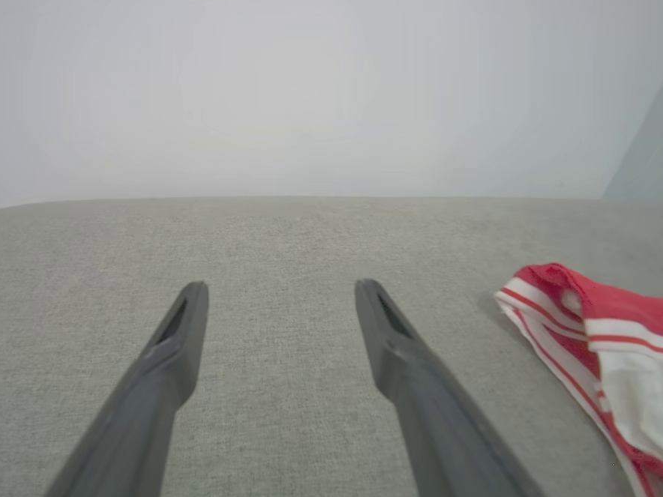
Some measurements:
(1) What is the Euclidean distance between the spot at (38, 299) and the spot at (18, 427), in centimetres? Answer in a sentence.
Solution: Between the spot at (38, 299) and the spot at (18, 427), the distance is 10.7 cm.
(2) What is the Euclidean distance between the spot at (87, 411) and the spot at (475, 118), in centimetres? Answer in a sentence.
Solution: Between the spot at (87, 411) and the spot at (475, 118), the distance is 63.6 cm.
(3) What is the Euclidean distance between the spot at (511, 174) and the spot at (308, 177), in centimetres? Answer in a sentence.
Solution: Between the spot at (511, 174) and the spot at (308, 177), the distance is 36.9 cm.
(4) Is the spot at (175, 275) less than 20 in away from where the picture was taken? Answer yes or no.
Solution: Yes.
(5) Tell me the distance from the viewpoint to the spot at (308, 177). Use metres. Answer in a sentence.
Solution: Looking through the camera, the spot at (308, 177) is about 0.608 m away.
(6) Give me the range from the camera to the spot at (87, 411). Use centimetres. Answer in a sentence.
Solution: In camera coordinates, the spot at (87, 411) has a depth of 18.5 cm.
